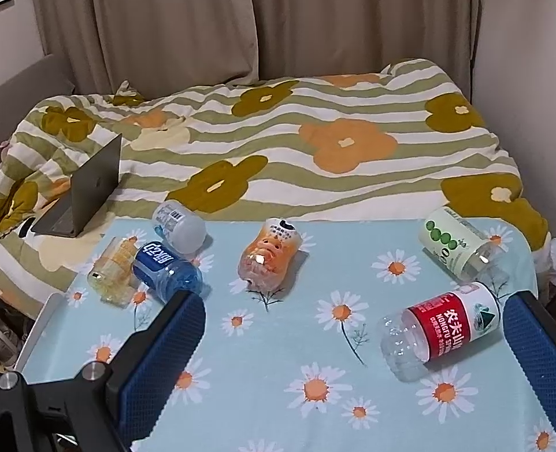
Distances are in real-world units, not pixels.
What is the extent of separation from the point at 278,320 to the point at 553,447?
1.143 feet

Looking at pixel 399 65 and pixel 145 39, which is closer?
pixel 399 65

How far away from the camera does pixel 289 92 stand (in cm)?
127.5

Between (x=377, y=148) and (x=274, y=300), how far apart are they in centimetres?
68.4

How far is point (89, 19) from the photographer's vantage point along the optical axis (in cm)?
143.2

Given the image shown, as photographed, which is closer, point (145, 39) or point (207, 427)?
point (207, 427)

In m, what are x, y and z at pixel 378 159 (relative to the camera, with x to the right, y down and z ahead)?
(0.276, -0.183, 0.938)

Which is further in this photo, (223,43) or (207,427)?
(223,43)

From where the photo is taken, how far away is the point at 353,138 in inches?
40.73

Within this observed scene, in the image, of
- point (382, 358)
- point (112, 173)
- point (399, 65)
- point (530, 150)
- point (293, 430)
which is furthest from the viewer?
point (399, 65)

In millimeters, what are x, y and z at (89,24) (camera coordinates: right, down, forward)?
(-1046, -985, 1445)

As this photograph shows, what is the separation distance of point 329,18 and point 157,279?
1.42 m

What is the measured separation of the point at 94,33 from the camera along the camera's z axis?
1493 mm

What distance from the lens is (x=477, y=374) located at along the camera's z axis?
31.4 centimetres

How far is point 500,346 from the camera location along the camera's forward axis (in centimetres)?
32.8

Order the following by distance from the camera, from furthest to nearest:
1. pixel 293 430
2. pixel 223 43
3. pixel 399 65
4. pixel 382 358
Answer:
1. pixel 223 43
2. pixel 399 65
3. pixel 382 358
4. pixel 293 430

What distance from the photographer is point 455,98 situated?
41.99 inches

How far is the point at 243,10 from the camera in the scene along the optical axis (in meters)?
1.28

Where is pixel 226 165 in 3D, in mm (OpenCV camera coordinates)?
(-158, -177, 1047)

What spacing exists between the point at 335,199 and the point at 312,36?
39.88 inches

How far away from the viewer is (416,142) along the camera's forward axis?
955mm

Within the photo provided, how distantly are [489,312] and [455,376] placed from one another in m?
0.08

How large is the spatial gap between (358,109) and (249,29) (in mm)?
608
